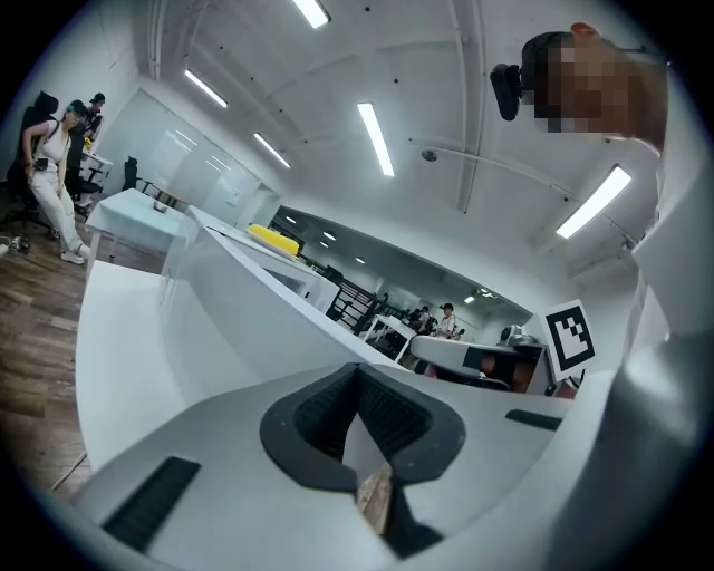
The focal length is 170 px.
Input: Looking at this photo, what's the depth of the surface at (389,280)? Roughly is fine.
Output: 5.1 meters
Input: Guess how far the surface at (358,233) is from the lens. Roughly is fine.
Output: 3.9 meters
Input: Does the surface at (500,351) appear closer to the camera than the surface at (364,190) in this picture? (Y/N)
Output: Y
Input: Is distance camera to the surface at (438,222) smaller than 4.1 meters? (Y/N)
Output: Y
Input: What distance is the surface at (411,263) from the camera at? Roughly is fine.
Output: 4.9 meters
Input: How far away from the viewer does the surface at (320,199) sit? Roughly is fine.
Output: 4.5 meters
